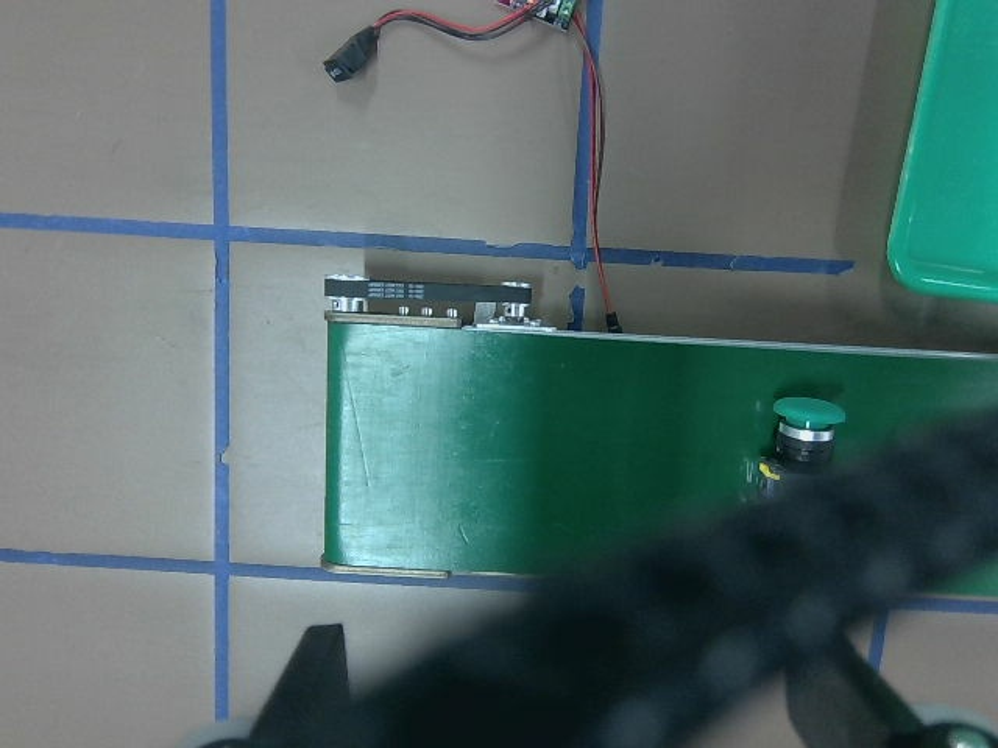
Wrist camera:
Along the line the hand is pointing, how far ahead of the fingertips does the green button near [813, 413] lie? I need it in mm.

Roughly 255 mm.

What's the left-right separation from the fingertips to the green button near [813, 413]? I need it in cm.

Maybe 16 cm right.

